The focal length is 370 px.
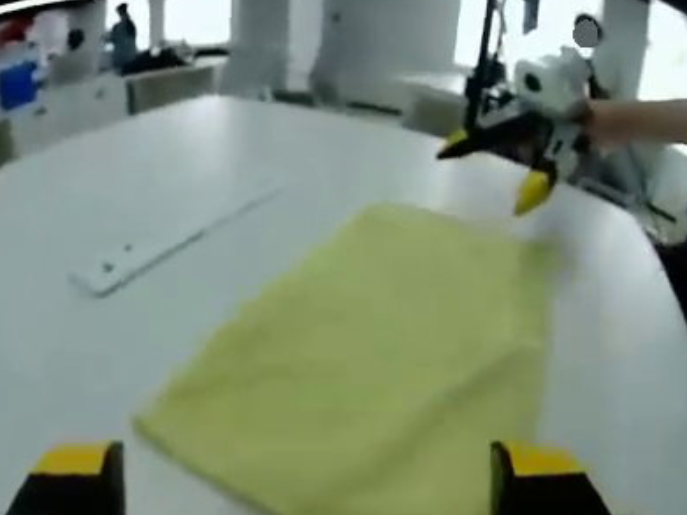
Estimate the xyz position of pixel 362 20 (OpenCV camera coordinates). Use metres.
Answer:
(0.311, -2.935, 3.944)

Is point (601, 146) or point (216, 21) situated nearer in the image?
point (601, 146)

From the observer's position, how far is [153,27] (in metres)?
4.300

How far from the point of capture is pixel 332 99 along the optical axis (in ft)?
13.338

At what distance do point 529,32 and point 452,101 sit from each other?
669 mm

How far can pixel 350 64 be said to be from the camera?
4.254 metres

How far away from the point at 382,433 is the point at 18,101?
238.4 centimetres

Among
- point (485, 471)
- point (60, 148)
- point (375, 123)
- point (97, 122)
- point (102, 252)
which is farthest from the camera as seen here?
point (97, 122)

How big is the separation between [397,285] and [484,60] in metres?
0.847

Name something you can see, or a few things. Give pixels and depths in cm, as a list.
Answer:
- yellow cloth (380, 377): 22.8 cm
- long white strip (167, 241): 33.4 cm

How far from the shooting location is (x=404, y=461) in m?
0.177

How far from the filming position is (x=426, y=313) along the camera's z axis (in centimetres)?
28.5

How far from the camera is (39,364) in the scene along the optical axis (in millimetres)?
190

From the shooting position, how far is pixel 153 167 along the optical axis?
19.62 inches

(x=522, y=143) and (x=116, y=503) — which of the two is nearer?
(x=116, y=503)

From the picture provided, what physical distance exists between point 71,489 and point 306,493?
123 mm

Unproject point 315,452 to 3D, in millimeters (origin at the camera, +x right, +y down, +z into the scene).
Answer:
(-13, 103, 178)

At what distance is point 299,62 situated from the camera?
3877mm
